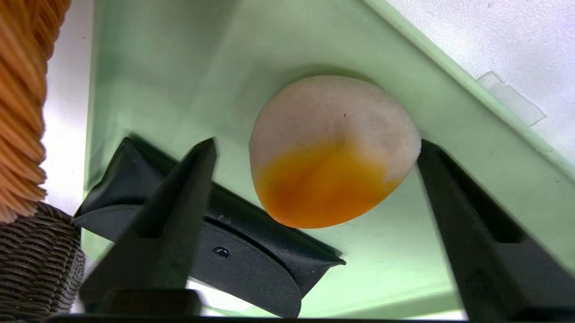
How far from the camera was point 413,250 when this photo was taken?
0.187 metres

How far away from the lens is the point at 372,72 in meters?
0.110

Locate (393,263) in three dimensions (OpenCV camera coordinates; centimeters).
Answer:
(7.3, 7.0, 20.4)

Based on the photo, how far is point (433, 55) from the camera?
100 millimetres

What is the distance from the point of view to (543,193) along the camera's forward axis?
0.129 meters

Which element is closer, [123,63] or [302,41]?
[302,41]

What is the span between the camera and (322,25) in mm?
103

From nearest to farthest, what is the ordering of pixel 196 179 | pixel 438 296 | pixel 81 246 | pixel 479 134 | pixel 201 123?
pixel 196 179 → pixel 479 134 → pixel 201 123 → pixel 438 296 → pixel 81 246

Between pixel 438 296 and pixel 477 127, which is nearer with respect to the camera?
pixel 477 127

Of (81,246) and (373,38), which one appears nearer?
(373,38)

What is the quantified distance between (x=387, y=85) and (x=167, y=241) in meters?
0.093

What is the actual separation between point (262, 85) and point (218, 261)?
119 millimetres

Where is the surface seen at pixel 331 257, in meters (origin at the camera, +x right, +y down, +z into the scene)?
(0.029, 0.066, 0.203)

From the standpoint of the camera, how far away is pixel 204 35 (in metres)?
0.116

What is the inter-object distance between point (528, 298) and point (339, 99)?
0.069 m

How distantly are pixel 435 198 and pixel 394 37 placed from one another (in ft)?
0.190

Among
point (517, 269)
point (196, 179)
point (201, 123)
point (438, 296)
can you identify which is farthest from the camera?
point (438, 296)

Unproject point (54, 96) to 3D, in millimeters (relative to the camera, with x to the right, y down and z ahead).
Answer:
(-138, -39, 169)

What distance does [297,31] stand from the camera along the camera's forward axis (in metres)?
0.106

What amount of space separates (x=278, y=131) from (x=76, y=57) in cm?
11.7

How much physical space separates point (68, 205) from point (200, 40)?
0.824 ft

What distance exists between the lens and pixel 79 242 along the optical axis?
29.4 centimetres

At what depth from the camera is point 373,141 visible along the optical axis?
93 mm
